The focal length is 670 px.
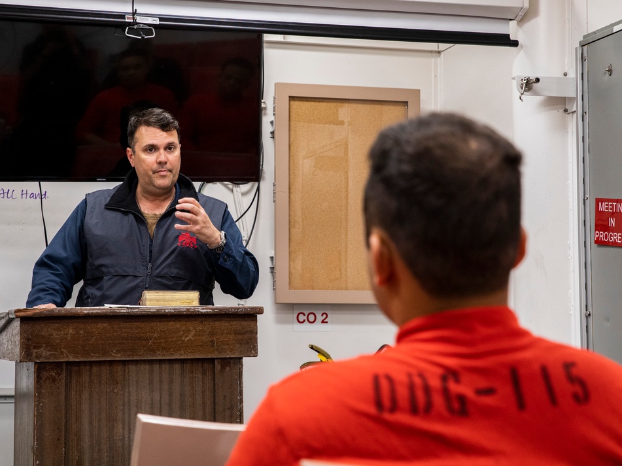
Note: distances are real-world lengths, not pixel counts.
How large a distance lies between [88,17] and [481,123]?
8.68 ft

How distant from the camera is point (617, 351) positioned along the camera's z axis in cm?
269

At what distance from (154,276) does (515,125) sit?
6.31 ft

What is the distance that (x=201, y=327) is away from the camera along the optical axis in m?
2.06

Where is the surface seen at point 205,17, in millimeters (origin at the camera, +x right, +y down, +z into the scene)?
(-468, -956, 2974)

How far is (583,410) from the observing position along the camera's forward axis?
0.64 m

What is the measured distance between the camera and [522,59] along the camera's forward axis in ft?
10.6

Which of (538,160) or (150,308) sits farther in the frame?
(538,160)

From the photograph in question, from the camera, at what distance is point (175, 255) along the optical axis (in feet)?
9.28

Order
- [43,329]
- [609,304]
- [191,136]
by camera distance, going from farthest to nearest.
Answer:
[191,136] → [609,304] → [43,329]

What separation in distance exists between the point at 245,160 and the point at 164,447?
2763mm

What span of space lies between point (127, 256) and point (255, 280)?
1.80ft

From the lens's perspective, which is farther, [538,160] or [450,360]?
[538,160]

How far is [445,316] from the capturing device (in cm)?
66

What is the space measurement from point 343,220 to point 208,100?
1014mm

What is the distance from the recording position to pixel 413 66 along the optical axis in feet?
13.1

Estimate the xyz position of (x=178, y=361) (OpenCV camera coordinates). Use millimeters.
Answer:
(-404, 394, 2049)

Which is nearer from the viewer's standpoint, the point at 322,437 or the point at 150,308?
the point at 322,437

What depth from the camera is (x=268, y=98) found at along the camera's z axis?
382 cm

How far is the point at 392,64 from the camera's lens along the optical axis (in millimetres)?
3963

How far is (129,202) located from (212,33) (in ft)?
4.10

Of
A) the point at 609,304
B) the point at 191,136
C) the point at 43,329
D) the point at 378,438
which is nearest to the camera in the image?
the point at 378,438

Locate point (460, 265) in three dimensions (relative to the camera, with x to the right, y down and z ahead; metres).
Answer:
(0.15, 0.03, 0.66)
